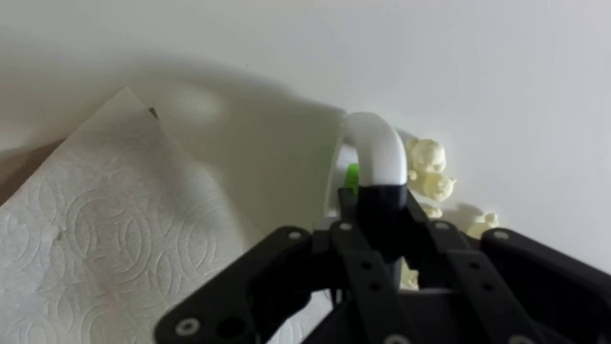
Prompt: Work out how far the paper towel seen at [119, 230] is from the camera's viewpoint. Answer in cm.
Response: ~20.8 cm

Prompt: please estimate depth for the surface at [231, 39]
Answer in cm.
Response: ~19.3 cm

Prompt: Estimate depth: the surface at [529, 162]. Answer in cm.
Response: ~19.7 cm

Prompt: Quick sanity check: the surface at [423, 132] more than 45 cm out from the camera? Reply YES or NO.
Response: NO

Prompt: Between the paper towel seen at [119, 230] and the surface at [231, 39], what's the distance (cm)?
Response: ~12.9 cm

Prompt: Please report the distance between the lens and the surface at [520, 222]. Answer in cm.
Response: ~20.3 cm

